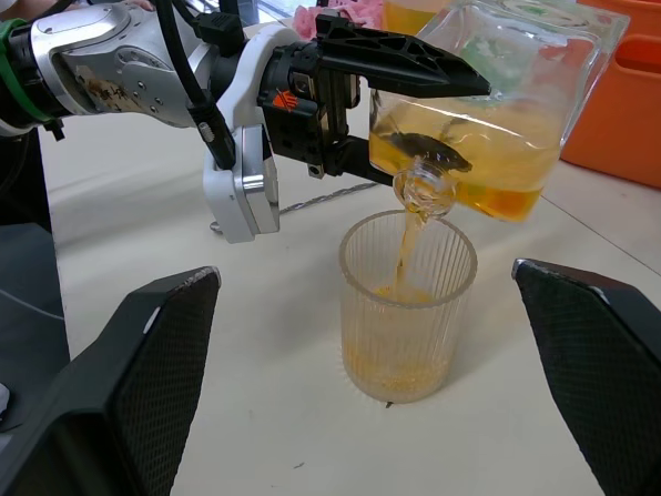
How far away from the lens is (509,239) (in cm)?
35.3

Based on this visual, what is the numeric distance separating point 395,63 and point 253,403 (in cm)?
20.1

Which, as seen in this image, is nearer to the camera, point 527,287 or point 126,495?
point 126,495

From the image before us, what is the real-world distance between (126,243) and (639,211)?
1.431 feet

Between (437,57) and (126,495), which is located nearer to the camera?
(126,495)

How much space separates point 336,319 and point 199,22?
197 millimetres

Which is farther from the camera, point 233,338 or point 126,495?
point 233,338

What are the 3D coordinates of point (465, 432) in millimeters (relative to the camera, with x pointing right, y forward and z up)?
(76, 245, -104)

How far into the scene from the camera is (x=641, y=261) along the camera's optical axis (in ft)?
1.089

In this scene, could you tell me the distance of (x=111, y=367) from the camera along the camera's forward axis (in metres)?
0.060

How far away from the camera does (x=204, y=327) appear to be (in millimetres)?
93

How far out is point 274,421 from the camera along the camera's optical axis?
9.90 inches

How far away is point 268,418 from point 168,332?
200 mm

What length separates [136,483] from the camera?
6.2 cm

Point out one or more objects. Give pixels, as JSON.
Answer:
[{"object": "glass", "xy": [406, 304]}]

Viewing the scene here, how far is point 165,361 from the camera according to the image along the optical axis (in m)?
0.071

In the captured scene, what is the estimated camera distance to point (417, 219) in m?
0.221

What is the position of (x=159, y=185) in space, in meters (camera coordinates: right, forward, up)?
(-0.164, 0.413, 0.059)
